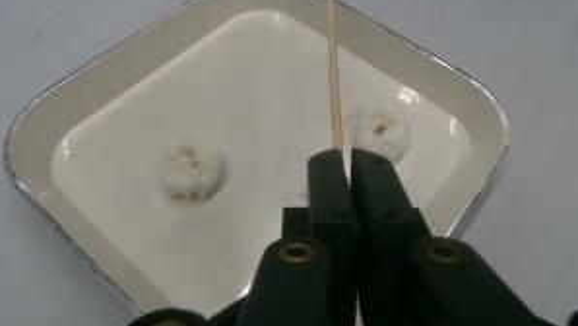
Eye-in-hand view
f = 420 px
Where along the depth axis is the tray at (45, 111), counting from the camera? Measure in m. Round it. 0.16 m
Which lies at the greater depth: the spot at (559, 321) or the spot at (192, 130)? The spot at (192, 130)
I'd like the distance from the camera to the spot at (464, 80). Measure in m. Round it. 0.18 m
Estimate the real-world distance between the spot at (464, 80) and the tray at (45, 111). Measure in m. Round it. 0.17 m
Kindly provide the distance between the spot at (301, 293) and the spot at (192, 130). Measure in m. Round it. 0.13 m
